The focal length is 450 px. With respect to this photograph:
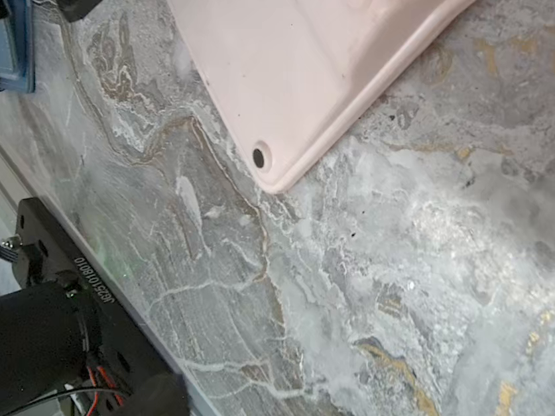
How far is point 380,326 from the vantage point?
0.18 metres

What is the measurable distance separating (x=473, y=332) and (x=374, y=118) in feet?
0.26

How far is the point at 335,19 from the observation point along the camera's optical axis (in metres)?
0.14

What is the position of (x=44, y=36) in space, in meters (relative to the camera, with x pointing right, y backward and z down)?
(-0.152, -0.338, -0.112)

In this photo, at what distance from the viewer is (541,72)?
11.5cm

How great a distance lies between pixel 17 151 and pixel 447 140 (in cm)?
35.9

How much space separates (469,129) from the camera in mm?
135

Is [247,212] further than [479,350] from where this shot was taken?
Yes

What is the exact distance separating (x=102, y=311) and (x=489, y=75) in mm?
265

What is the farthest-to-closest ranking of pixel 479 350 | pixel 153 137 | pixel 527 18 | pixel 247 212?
pixel 153 137
pixel 247 212
pixel 479 350
pixel 527 18

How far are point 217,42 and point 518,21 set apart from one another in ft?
0.41

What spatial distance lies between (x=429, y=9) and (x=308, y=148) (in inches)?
2.71

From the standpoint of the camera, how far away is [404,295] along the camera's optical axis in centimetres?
16.6

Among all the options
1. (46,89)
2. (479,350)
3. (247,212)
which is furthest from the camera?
(46,89)

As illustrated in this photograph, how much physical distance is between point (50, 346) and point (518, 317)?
0.26 m

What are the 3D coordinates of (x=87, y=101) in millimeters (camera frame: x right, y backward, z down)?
(-113, -310, -65)

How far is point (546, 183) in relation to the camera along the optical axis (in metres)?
0.12

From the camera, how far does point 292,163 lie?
18.0cm

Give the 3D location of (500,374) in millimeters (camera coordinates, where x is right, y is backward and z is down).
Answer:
(75, -144, 53)

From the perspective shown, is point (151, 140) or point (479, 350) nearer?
point (479, 350)

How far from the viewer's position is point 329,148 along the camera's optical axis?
172mm

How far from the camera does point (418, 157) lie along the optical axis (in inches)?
5.93
